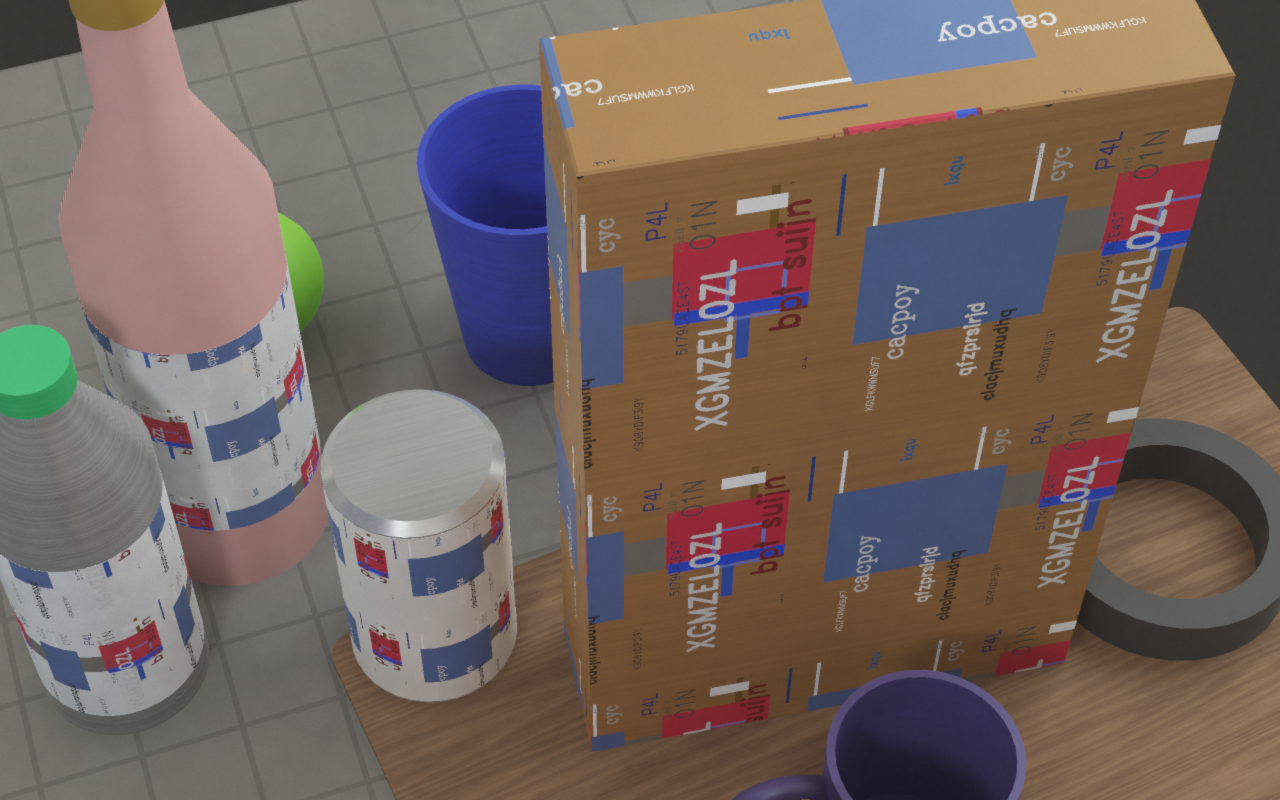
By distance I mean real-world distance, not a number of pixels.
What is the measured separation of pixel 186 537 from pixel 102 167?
0.193 meters

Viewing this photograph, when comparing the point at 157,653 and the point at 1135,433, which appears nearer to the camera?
the point at 157,653

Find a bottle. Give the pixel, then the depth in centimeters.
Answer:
(91, 546), 78.3 centimeters

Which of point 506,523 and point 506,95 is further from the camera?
point 506,95

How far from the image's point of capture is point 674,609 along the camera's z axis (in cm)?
80.4

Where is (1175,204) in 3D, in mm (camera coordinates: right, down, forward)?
(162, -59, 684)

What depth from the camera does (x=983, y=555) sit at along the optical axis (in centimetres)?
82.0

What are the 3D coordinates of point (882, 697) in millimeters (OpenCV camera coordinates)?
(86, 105, 796)

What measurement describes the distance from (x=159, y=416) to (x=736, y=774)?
0.257 m

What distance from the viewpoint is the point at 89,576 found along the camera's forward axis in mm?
795

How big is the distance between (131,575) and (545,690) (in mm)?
174

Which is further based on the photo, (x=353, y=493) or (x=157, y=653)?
(x=157, y=653)

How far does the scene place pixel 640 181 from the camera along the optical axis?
62.6 centimetres

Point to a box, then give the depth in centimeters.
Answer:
(853,335), 70.1 centimeters

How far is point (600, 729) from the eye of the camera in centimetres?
86.0

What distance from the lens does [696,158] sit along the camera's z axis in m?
0.623

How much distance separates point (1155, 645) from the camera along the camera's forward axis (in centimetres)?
89.3

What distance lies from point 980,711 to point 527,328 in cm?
26.8

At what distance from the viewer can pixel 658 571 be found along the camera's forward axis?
0.782 meters
